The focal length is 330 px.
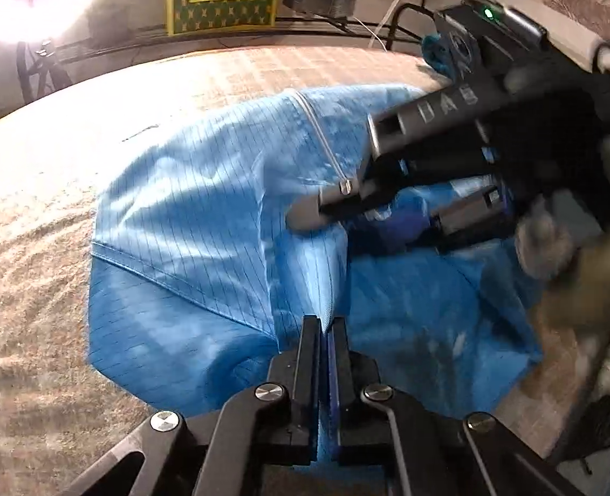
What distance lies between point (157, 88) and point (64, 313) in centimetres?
34.7

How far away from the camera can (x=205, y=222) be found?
0.19 meters

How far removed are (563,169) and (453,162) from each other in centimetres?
4.3

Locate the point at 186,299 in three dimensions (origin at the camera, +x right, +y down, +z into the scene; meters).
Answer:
(-0.061, 0.026, 0.162)

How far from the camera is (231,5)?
802mm

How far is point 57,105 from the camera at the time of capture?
0.41m

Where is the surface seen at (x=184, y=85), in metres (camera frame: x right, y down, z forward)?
(-0.172, -0.228, 0.410)

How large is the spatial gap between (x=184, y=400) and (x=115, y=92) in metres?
0.48

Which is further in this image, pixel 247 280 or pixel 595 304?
pixel 247 280

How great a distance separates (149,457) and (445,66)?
27.05 inches

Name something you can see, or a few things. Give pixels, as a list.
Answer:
- blue zip-up garment [189, 247]
- tan bedspread [5, 279]

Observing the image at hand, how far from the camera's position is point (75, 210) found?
0.27 meters

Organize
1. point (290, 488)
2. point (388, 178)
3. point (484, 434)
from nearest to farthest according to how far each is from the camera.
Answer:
point (484, 434)
point (388, 178)
point (290, 488)

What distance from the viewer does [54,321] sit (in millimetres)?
196

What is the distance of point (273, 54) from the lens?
0.51m

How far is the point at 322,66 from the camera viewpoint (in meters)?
0.50

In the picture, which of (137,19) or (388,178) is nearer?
(388,178)

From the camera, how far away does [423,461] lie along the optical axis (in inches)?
2.17
